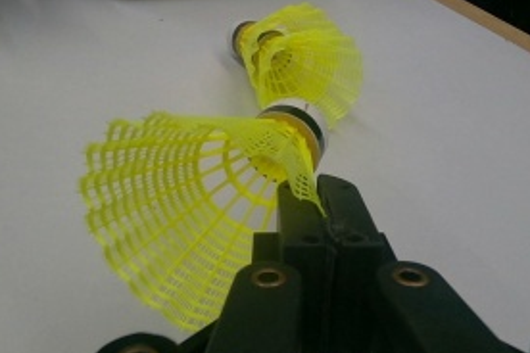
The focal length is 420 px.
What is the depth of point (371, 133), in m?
0.262
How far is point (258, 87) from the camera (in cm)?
24.9
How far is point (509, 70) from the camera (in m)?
0.355
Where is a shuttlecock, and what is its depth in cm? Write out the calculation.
Pixel: (296, 52)
Edge pixels: (275, 12), (333, 123)
Apparent size = √((333 - 275)² + (123 - 12)²) = 125 px
Real size ≈ 7.6 cm
Depth = focal length · real size / apparent size = 420 · 7.6 / 125 = 25.5 cm
